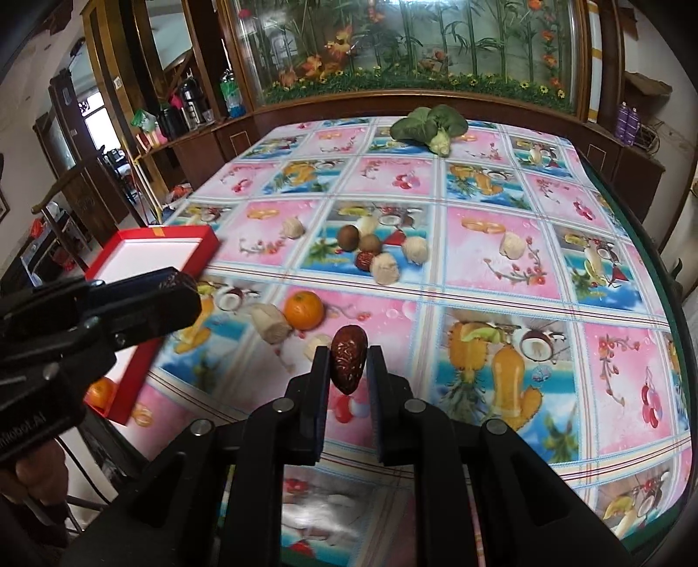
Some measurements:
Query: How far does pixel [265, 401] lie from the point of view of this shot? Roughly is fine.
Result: 18 centimeters.
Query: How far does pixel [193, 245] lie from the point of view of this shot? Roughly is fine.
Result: 33 centimeters.
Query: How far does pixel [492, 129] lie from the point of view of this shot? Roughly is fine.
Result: 44 centimeters.
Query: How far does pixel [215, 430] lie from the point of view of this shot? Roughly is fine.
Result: 7 centimeters.
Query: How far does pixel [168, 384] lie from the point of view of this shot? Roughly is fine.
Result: 20 centimeters.
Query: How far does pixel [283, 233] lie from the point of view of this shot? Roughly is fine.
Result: 32 centimeters.
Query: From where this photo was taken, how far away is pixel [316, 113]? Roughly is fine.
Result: 117 centimeters.
